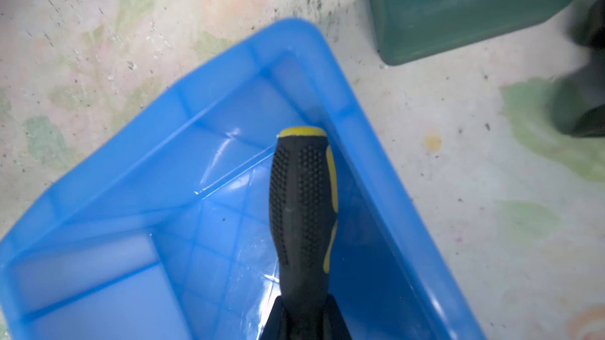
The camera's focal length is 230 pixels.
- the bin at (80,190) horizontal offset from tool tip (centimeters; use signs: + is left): 6.5
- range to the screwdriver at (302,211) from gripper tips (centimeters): 5.1
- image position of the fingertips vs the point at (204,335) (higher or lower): higher
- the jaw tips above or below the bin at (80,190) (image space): below
